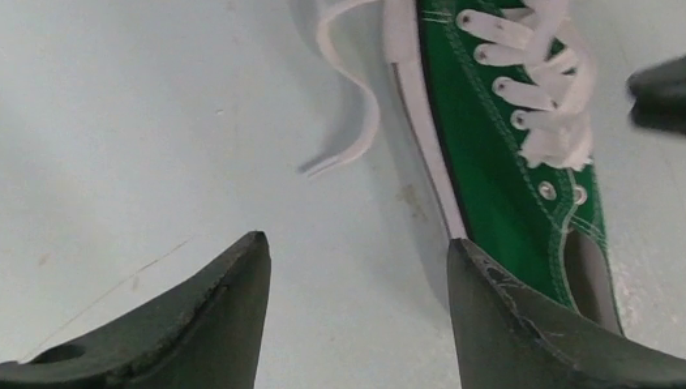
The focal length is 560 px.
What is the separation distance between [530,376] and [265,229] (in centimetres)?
20.0

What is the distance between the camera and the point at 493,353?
9.9cm

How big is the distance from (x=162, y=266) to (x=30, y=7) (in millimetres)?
118

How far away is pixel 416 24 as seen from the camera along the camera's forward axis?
0.899ft

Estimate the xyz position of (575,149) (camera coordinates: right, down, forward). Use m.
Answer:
(0.101, -0.020, 0.240)

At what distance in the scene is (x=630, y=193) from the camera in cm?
35.5

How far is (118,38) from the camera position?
0.765 feet

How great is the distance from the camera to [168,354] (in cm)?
7.7

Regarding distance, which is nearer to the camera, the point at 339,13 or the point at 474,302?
the point at 474,302

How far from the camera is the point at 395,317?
302 mm

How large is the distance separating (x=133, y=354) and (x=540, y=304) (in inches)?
2.61

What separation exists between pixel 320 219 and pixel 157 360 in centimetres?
20.5

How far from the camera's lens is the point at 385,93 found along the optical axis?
0.281m

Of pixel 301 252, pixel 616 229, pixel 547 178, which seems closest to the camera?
pixel 547 178

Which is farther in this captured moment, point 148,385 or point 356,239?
point 356,239

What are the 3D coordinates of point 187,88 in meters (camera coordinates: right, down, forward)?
(-0.068, -0.047, 0.246)

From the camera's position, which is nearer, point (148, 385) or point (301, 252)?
point (148, 385)

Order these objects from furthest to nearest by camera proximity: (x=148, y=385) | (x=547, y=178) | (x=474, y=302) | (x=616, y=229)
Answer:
(x=616, y=229)
(x=547, y=178)
(x=474, y=302)
(x=148, y=385)

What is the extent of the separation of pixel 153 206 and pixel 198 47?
0.237ft

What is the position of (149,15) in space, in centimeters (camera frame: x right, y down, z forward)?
(-8.1, -7.5, 23.6)

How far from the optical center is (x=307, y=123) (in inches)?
10.56

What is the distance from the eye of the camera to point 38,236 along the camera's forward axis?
9.17 inches

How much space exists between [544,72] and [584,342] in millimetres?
189
